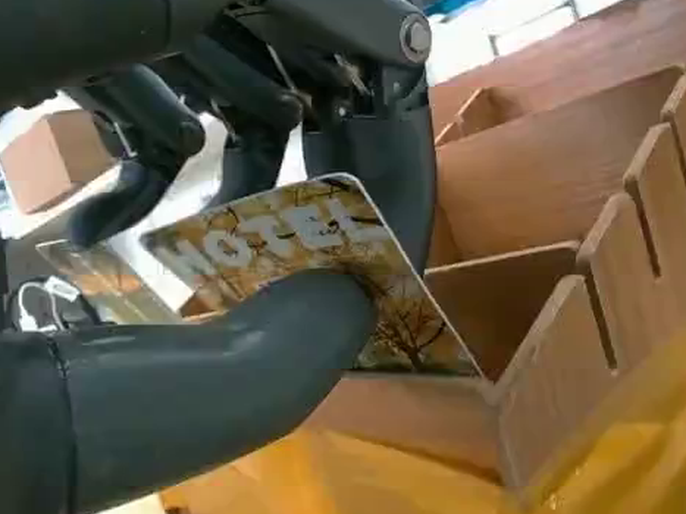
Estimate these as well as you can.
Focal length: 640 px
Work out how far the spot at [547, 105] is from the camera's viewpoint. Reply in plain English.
249mm.
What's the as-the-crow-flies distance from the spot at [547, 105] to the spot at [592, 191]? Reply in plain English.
It comes to 61mm.
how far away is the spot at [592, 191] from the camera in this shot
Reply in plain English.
204mm, roughly.
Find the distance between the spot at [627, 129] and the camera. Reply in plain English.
It's roughly 190mm from the lens.
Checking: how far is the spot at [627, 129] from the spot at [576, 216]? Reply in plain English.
Around 34mm.
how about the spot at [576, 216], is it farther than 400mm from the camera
no
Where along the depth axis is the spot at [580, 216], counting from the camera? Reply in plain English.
About 209mm from the camera.
